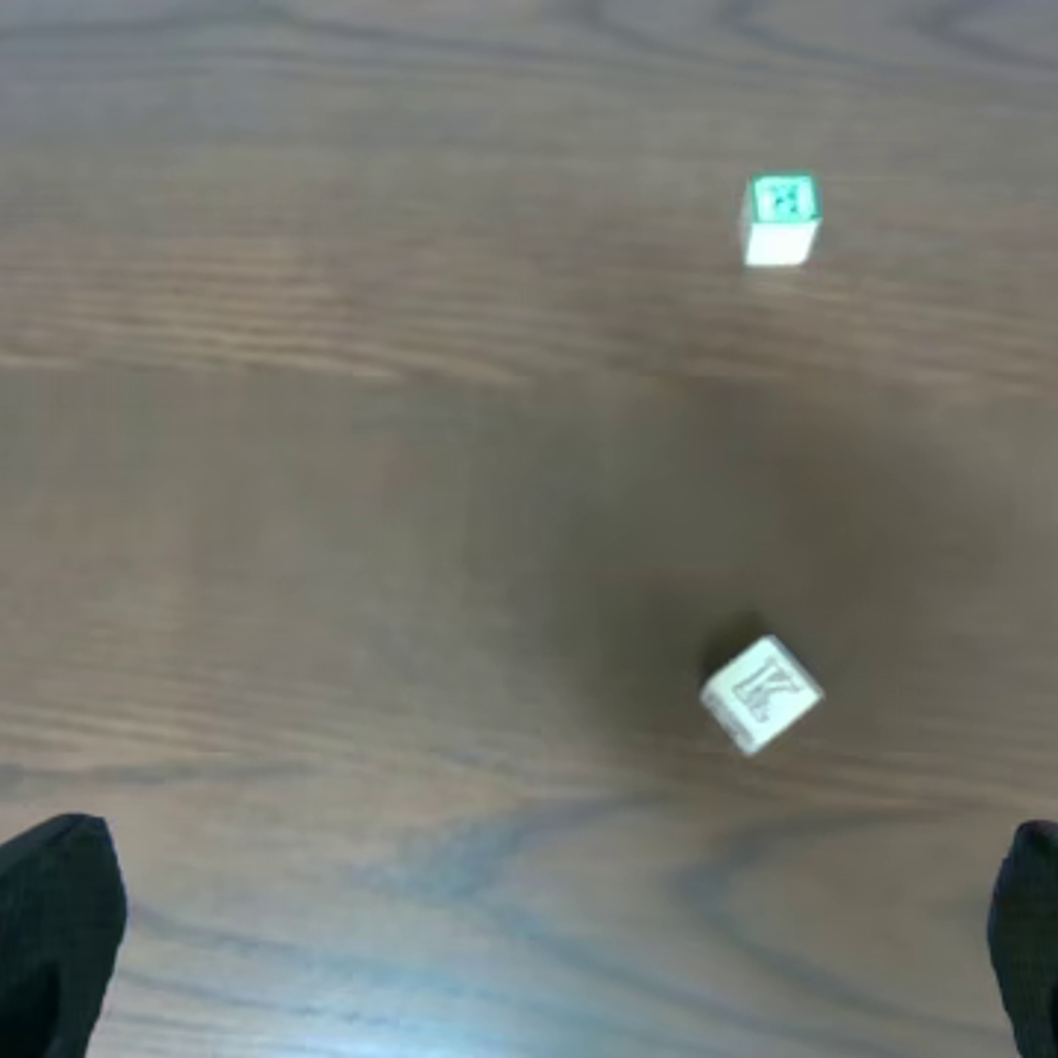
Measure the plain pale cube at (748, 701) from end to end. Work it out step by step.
Physical size: about 3.8 cm
Edge pixels: (720, 725), (798, 662)
Apparent size = sqrt((798 - 720)^2 + (725 - 662)^2) = 100 px
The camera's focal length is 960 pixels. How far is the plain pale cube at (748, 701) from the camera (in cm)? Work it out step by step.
Depth = focal length * physical size / apparent size = 960 * 3.8 / 100 = 36.5 cm
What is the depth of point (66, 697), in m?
0.395
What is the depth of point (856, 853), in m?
0.362
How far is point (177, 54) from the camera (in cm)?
54.5
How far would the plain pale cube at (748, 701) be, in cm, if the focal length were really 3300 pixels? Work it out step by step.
Depth = focal length * physical size / apparent size = 3300 * 3.8 / 100 = 125.4 cm
